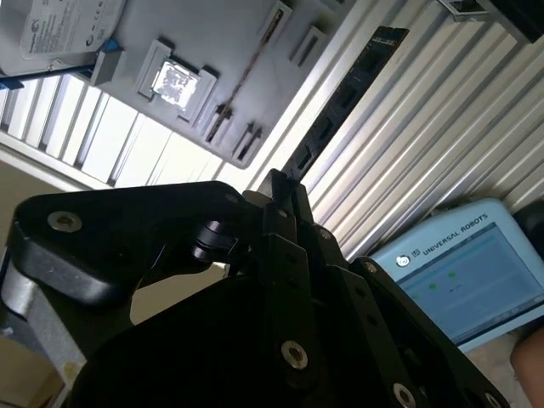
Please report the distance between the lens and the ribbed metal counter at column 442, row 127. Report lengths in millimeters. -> 353mm.
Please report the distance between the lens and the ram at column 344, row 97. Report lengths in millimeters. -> 142mm.
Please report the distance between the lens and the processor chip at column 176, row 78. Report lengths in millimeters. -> 313mm.
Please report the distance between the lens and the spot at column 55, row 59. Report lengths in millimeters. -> 240mm.
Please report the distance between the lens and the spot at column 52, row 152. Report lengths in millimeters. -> 368mm.
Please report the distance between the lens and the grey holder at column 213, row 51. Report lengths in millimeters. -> 312mm.
